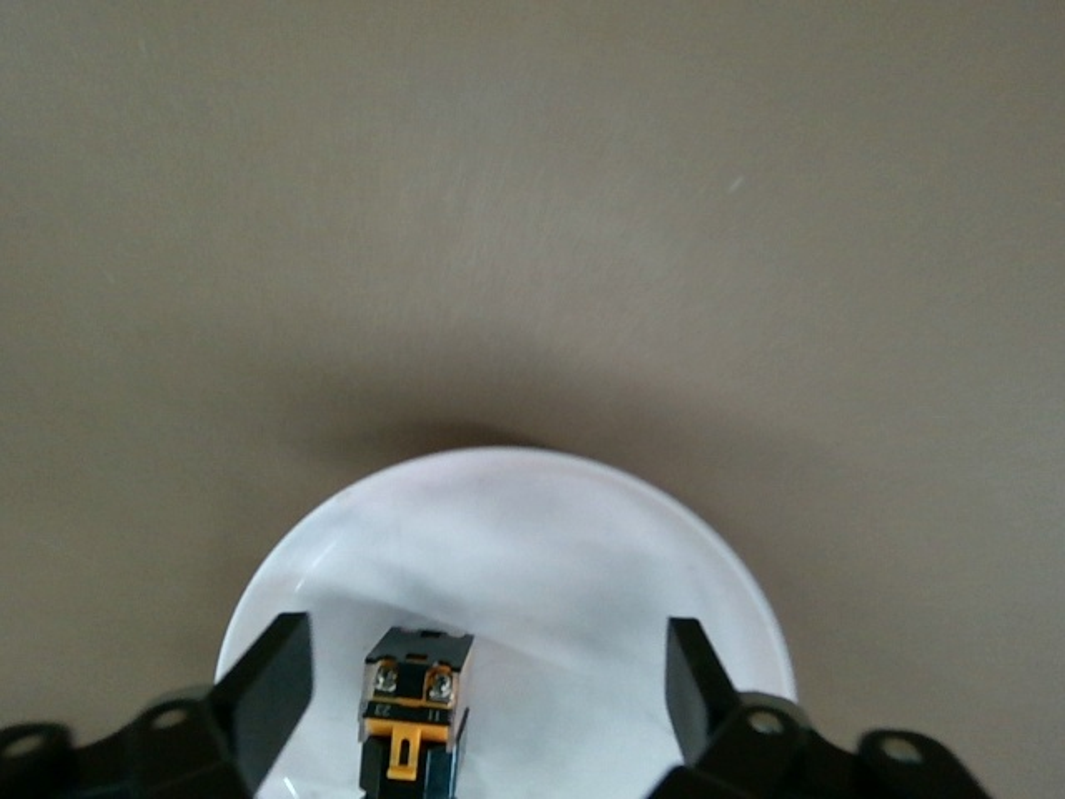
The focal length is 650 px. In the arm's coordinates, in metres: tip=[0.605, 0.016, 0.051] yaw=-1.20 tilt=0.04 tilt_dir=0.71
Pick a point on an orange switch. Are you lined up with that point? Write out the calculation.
Orange switch: at (415, 713)
Spot straight below the gripper: (504, 574)
Gap right in the picture ≈ -0.024 m
Gap up in the picture ≈ -0.027 m
Picture right, in the arm's axes = (cos(yaw), sin(yaw)) = (cos(-1.20), sin(-1.20)) = (0.362, -0.932)
Picture up, in the arm's axes = (-sin(yaw), cos(yaw)) = (0.932, 0.362)
Move = gap right × picture right + gap up × picture up = -0.024 × (0.362, -0.932) + (-0.027) × (0.932, 0.362) = (-0.034, 0.013) m
Target = tip + move = (0.605, 0.016) + (-0.034, 0.013) = (0.571, 0.029) m
Distance to move = √((-0.034)² + 0.013²) = 0.036 m
Lined up (within 0.02 m)? 0.036 ≥ 0.02, so no
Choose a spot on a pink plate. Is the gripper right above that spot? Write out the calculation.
Pink plate: at (564, 550)
Spot straight below the gripper: (504, 574)
Gap right in the picture ≈ 0.020 m
Gap up in the picture ≈ 0.008 m
Picture right, in the arm's axes = (cos(yaw), sin(yaw)) = (cos(-1.20), sin(-1.20)) = (0.362, -0.932)
Picture up, in the arm's axes = (-sin(yaw), cos(yaw)) = (0.932, 0.362)
Move = gap right × picture right + gap up × picture up = 0.020 × (0.362, -0.932) + 0.008 × (0.932, 0.362) = (0.015, -0.016) m
Target = tip + move = (0.605, 0.016) + (0.015, -0.016) = (0.620, 0.000) m
Distance to move = √(0.015² + (-0.016)²) = 0.022 m
Lined up (within 0.02 m)? 0.022 ≥ 0.02, so no
